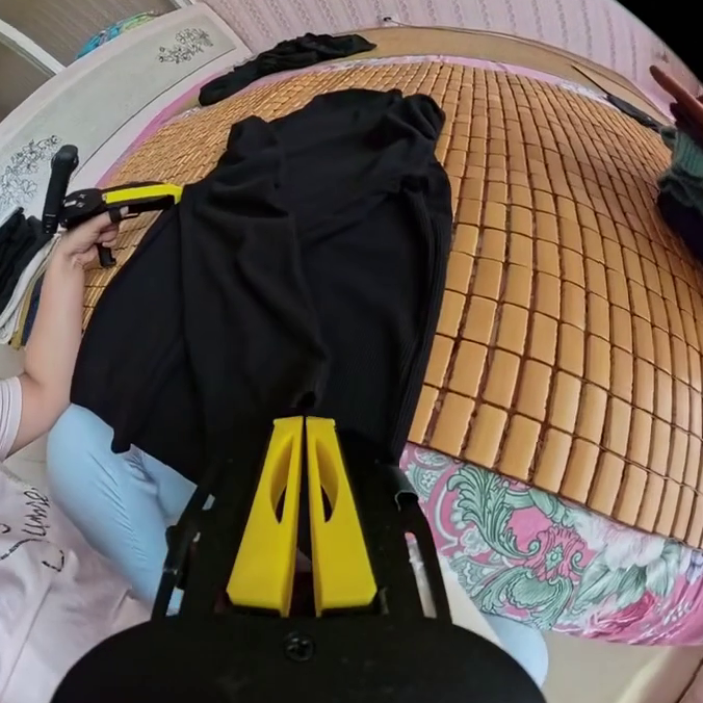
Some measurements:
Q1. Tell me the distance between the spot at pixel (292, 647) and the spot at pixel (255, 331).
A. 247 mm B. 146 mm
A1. A

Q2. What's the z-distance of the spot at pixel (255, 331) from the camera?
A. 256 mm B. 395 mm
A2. A

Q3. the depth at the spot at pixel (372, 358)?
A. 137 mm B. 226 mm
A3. B

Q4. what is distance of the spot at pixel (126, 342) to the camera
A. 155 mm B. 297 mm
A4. B

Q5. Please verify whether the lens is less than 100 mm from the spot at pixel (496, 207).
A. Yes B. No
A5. B

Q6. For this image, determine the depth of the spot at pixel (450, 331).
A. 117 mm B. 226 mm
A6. B

